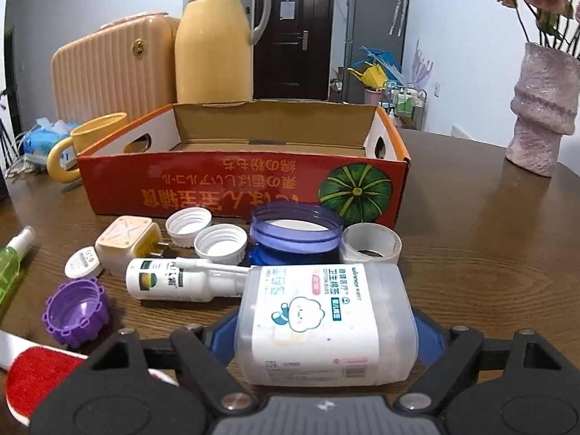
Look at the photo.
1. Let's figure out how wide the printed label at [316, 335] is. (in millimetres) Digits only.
55
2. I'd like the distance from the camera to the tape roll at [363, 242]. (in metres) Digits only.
0.232
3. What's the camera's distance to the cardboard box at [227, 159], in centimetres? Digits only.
22.7
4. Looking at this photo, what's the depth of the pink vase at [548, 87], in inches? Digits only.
14.5
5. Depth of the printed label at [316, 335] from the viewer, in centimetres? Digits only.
12.9
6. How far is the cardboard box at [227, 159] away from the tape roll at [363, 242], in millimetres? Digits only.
126
